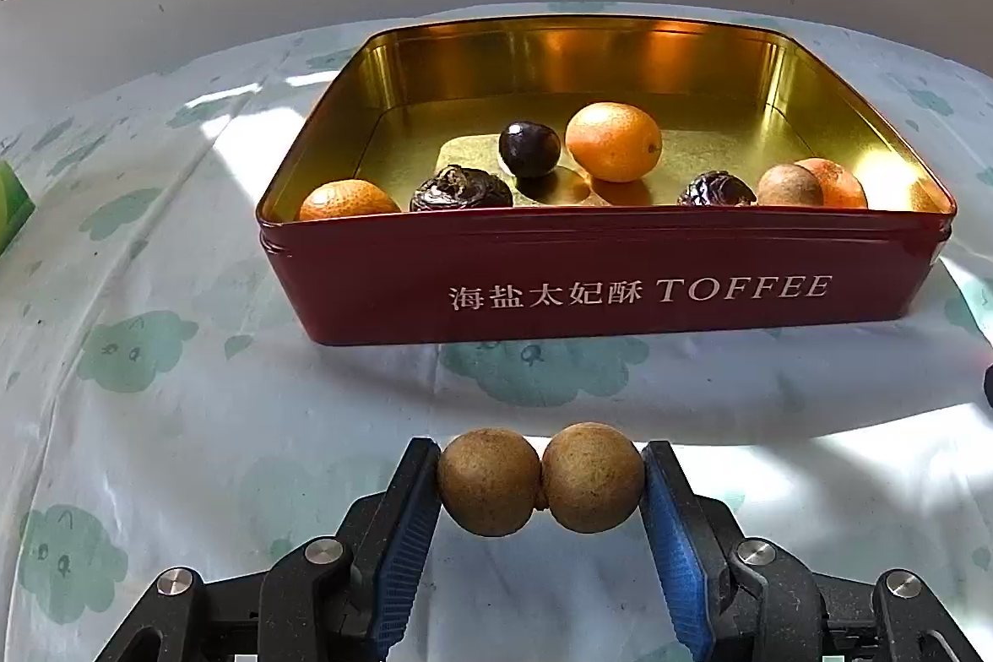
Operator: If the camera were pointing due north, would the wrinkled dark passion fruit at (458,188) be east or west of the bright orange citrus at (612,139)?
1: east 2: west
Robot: 2
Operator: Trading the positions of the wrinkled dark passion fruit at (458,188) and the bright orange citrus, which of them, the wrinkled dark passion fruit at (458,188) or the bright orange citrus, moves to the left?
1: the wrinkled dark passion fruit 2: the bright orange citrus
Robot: 2
